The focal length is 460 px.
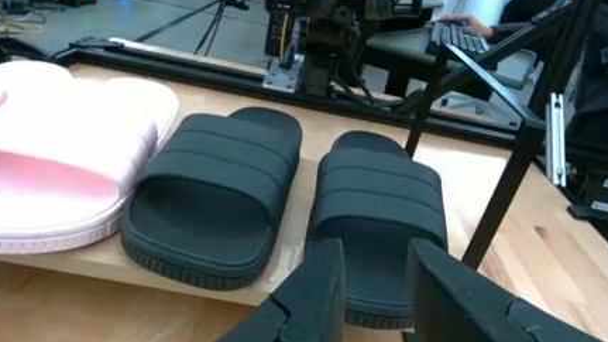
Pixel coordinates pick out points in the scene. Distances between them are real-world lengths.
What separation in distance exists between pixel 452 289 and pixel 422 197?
0.221 metres

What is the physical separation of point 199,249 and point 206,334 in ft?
0.230

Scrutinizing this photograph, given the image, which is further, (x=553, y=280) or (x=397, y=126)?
(x=397, y=126)

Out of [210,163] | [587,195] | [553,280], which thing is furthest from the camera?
[587,195]

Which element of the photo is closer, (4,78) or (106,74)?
(4,78)

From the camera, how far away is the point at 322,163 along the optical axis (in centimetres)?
33.0

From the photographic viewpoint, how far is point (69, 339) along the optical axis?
27.3 centimetres

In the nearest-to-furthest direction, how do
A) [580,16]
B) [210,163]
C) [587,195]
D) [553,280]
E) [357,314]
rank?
[357,314], [210,163], [553,280], [580,16], [587,195]

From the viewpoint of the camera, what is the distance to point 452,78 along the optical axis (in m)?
0.698

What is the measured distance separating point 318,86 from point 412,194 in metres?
0.468

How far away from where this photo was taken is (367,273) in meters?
0.264

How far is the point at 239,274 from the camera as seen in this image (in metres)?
0.252

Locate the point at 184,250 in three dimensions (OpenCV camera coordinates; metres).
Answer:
(-0.065, 0.044, 0.254)

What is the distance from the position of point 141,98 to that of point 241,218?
19.7cm

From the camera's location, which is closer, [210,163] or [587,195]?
[210,163]

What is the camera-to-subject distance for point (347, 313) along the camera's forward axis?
248mm

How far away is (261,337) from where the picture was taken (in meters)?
0.062

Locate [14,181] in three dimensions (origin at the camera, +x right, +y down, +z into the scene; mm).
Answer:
(-166, 6, 271)

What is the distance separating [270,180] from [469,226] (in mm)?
276

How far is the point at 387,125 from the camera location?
72.4 centimetres

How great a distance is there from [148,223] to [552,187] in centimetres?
56.3

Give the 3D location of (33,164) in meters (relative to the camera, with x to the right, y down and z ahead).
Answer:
(-0.157, -0.004, 0.274)

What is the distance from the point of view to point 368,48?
3.493 ft
